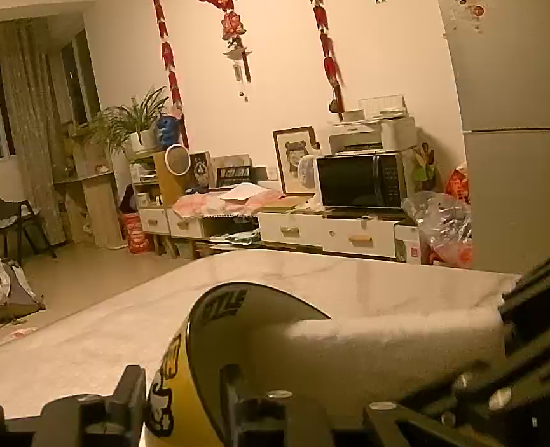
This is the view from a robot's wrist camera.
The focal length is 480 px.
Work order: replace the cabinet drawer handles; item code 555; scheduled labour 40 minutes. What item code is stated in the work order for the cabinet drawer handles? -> Item code 555
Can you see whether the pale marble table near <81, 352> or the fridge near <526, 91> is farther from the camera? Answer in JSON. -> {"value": "fridge"}
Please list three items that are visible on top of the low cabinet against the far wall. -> Microwave, printer and framed picture
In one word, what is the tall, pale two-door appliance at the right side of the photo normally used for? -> Refrigeration
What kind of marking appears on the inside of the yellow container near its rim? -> Dark, bold lettering appears on the inside near the rim.
